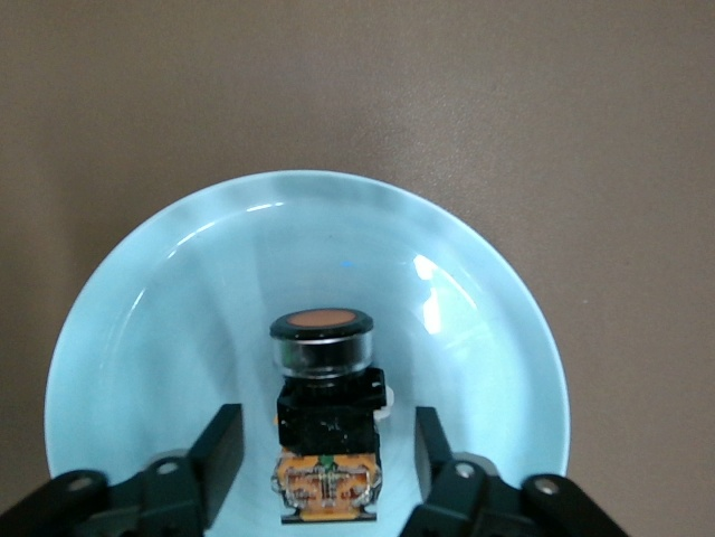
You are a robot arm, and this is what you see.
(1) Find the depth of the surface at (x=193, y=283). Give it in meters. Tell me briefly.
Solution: Seen from the camera, the surface at (x=193, y=283) lies at a depth of 0.158 meters.
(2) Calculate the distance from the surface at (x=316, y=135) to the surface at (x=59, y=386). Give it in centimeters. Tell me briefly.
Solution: As the crow flies, the surface at (x=316, y=135) to the surface at (x=59, y=386) is 12.7 centimeters.
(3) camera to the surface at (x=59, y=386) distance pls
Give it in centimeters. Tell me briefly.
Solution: The depth of the surface at (x=59, y=386) is 15.0 centimeters.
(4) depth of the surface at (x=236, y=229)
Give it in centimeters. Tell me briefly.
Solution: The estimated depth of the surface at (x=236, y=229) from the camera is 15.4 centimeters.
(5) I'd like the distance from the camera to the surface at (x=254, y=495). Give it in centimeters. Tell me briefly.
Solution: Looking through the camera, the surface at (x=254, y=495) is about 17.0 centimeters away.
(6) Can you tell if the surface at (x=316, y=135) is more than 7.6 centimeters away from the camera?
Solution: Yes
